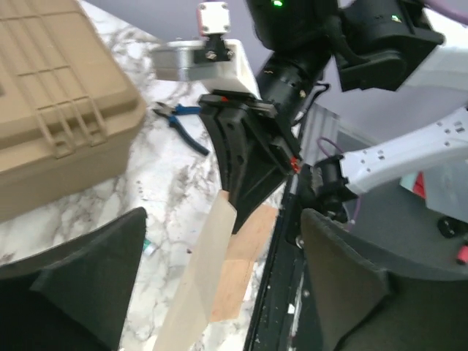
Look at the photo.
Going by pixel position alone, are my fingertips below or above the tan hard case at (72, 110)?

below

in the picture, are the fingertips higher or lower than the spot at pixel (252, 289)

higher

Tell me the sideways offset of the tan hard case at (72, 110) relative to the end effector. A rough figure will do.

0.17 metres to the left

